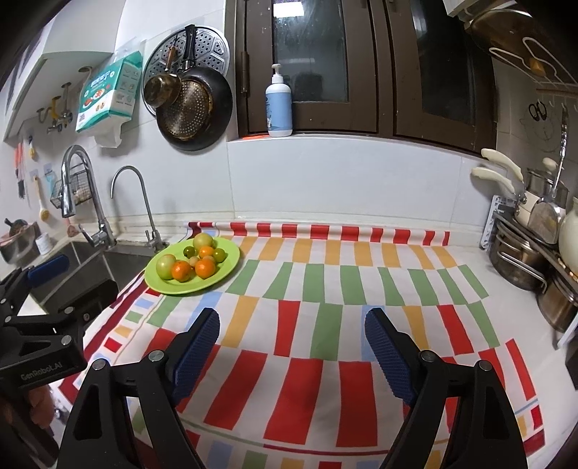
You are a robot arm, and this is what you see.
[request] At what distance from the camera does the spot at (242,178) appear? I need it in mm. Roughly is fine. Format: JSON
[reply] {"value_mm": 530}
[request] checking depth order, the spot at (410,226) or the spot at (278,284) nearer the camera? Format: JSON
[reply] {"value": "spot at (278,284)"}
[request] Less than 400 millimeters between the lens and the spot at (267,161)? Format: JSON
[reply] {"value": false}
